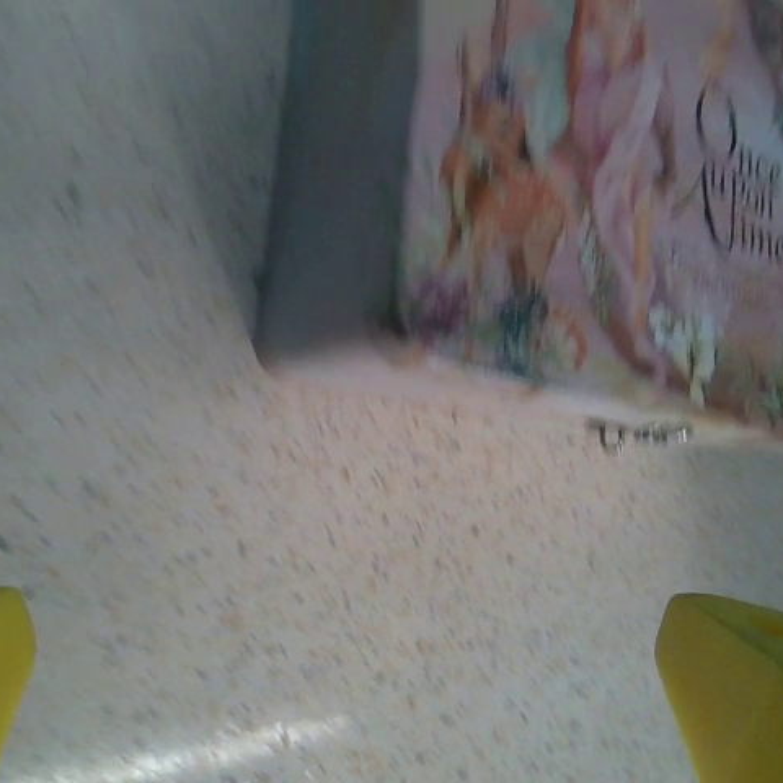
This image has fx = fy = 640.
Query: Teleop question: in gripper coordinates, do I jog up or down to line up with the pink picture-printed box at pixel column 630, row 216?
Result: up
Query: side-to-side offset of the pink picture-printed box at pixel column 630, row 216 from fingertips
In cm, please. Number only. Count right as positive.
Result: 8.8
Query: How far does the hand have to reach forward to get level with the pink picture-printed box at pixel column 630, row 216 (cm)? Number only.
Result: 13.3
